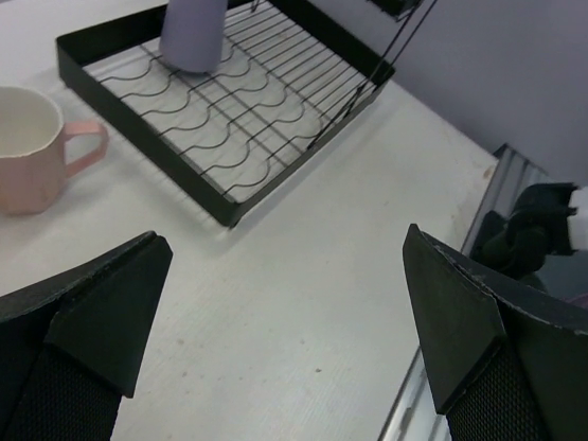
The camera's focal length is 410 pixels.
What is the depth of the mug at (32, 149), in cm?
39.0
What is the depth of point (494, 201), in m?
0.675
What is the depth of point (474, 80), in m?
0.747
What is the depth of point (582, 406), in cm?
6.1
